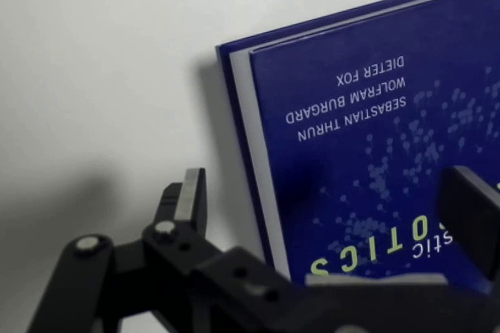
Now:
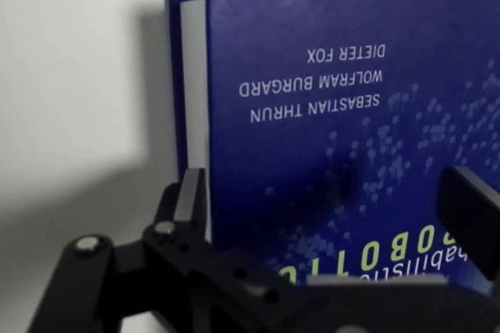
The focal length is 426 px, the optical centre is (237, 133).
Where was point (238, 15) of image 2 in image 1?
[276, 63]
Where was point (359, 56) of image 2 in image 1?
[381, 70]
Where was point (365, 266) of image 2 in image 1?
[416, 237]
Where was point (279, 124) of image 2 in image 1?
[322, 137]
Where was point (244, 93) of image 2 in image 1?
[290, 120]
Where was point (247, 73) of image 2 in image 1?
[291, 103]
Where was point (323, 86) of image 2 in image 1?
[354, 101]
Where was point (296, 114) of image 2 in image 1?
[335, 127]
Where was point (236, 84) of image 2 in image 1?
[283, 115]
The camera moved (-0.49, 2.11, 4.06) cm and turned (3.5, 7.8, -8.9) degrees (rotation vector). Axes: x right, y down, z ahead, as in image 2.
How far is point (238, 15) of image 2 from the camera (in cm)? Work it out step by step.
In image 1: (276, 63)
Lens distortion: small
Without the rotation = (276, 63) rotated by (-3.5, -7.8, 8.9) degrees = (226, 92)
Parallax in y = 92 - 15 = 77 px
Pixels from centre = 92 - 133 = -41 px
Depth = (focal length * move down - pixels from centre * move ahead) / parallax = (426 * 2.11 - (-41) * 4.06) / 77 = (898.86 - (-166.46)) / 77 = 1065.32 / 77 = 13.8 cm
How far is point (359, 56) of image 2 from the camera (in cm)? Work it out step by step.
In image 1: (381, 70)
Lens distortion: small
Without the rotation = (381, 70) rotated by (-3.5, -7.8, 8.9) degrees = (324, 116)
Parallax in y = 116 - 56 = 60 px
Pixels from centre = 116 - 133 = -17 px
Depth = (focal length * move down - pixels from centre * move ahead) / parallax = (426 * 2.11 - (-17) * 4.06) / 60 = (898.86 - (-69.02)) / 60 = 967.88 / 60 = 16.1 cm
